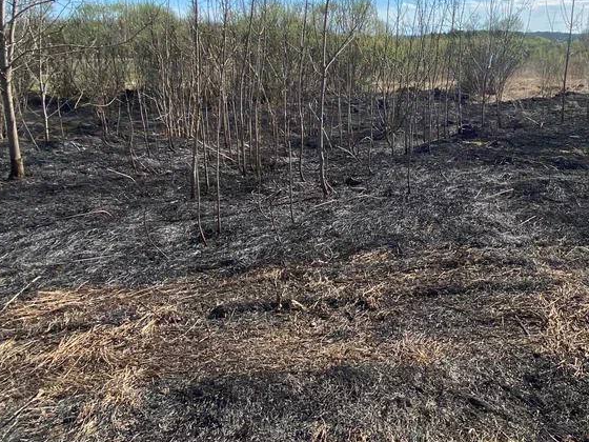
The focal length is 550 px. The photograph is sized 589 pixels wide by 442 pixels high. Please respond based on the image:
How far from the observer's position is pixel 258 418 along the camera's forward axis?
2440 mm

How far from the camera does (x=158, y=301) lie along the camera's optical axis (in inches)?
146

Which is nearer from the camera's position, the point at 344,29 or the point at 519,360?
the point at 519,360

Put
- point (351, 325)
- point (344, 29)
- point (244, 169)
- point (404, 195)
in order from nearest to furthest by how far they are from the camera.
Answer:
point (351, 325)
point (404, 195)
point (244, 169)
point (344, 29)

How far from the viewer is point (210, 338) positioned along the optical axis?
125 inches

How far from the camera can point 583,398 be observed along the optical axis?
2.27 meters

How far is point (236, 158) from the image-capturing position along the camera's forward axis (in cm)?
701

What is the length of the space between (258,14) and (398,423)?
26.2 ft

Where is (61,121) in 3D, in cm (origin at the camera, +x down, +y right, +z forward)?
(-161, -345, 963)

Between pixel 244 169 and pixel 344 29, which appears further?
pixel 344 29

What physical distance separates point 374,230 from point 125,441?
2609 mm

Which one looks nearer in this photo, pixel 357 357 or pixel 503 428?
pixel 503 428

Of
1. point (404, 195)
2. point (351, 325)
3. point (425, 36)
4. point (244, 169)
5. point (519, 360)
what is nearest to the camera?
point (519, 360)

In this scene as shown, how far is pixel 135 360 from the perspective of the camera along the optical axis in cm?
303

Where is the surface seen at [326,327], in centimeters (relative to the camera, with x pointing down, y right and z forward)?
(58, 21, 314)

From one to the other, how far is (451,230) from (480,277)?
929 millimetres

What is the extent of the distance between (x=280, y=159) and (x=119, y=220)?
2597mm

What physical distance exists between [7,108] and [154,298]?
3.78 m

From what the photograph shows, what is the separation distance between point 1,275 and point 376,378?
290 cm

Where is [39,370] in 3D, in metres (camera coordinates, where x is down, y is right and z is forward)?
(0.69, -1.14, 3.03)

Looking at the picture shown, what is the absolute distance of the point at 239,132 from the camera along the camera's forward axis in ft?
21.6

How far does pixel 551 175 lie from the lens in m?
5.78

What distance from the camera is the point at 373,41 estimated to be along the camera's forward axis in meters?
9.98
